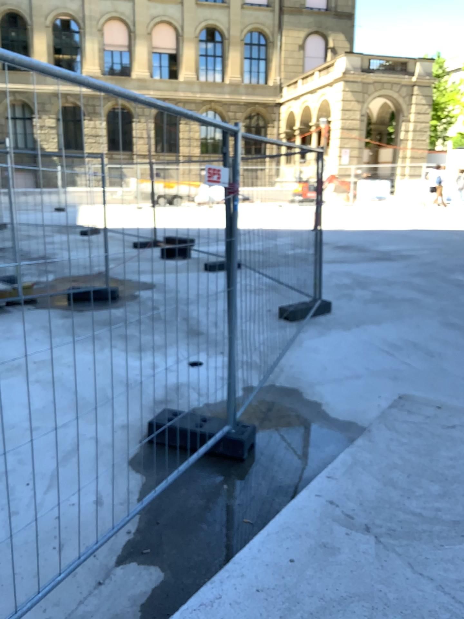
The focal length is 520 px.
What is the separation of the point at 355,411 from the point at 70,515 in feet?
7.00

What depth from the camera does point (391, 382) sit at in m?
4.34

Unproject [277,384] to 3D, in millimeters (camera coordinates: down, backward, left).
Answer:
(647, -4391, -379)

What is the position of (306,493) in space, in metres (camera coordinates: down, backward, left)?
(0.94, -2.64, -0.38)

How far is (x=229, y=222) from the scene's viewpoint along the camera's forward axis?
9.79 feet

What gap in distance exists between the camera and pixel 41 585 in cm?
223

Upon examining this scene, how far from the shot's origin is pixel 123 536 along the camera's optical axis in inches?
99.6

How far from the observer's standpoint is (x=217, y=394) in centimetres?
408

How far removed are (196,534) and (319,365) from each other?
2.50 m

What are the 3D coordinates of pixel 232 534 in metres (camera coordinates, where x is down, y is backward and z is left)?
(1.11, -2.54, 0.00)

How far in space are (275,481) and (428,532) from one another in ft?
2.93

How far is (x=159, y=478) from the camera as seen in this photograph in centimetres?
304

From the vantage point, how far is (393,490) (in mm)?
2697

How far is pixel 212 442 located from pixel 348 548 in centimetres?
119

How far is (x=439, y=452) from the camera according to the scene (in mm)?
3137

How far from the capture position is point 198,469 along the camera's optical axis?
121 inches
